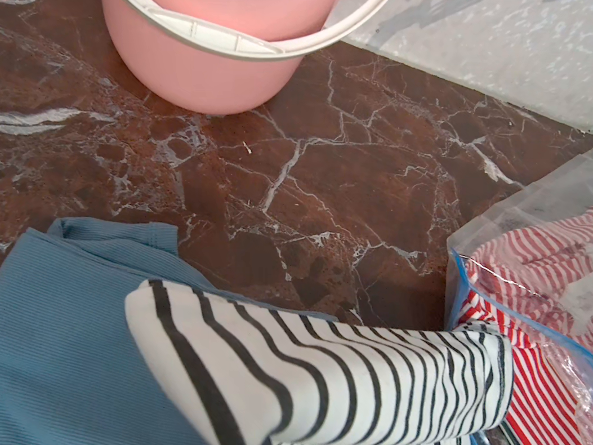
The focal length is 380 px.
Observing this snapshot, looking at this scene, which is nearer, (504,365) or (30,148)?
(30,148)

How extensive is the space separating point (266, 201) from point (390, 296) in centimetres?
13.2

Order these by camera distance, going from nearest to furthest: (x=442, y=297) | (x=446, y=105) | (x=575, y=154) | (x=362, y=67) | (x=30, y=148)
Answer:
(x=30, y=148), (x=442, y=297), (x=362, y=67), (x=446, y=105), (x=575, y=154)

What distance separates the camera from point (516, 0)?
0.45 metres

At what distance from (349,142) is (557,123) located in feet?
1.03

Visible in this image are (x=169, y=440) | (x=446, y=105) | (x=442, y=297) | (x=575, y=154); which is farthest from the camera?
(x=575, y=154)

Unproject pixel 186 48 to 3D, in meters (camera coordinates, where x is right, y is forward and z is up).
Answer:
(-0.074, 0.246, 0.106)

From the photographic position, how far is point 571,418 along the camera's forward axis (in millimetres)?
326

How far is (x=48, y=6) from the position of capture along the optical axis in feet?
1.00

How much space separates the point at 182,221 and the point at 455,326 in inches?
9.22

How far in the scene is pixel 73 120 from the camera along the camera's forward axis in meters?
0.28

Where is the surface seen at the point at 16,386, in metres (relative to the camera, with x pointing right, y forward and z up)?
(-0.160, 0.191, -0.087)

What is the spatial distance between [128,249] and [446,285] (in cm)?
27.2

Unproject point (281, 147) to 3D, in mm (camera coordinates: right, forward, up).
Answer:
(-16, 352, 63)

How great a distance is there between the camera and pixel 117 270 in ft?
0.75

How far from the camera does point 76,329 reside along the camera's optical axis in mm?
214

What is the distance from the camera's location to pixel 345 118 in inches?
15.63

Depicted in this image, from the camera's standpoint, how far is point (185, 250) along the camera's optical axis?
11.05 inches

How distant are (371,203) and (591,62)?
1.138ft

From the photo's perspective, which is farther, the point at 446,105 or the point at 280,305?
the point at 446,105

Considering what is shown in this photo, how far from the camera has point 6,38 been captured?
0.923ft

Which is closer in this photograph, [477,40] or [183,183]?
[183,183]

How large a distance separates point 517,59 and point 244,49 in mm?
406
